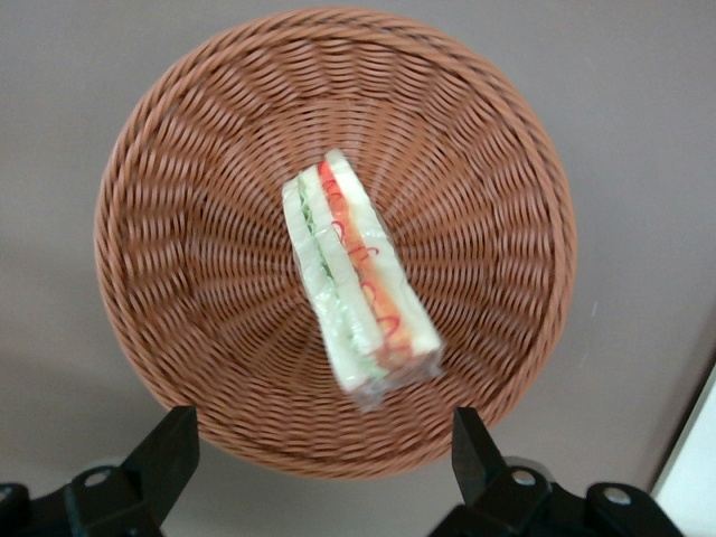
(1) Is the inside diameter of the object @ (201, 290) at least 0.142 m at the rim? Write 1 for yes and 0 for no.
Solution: 1
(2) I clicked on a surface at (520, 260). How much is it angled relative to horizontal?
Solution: About 64°
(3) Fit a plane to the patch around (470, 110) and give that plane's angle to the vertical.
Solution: About 28°
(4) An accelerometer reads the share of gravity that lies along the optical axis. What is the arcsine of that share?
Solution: About 76°
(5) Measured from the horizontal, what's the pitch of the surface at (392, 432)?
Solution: About 57°
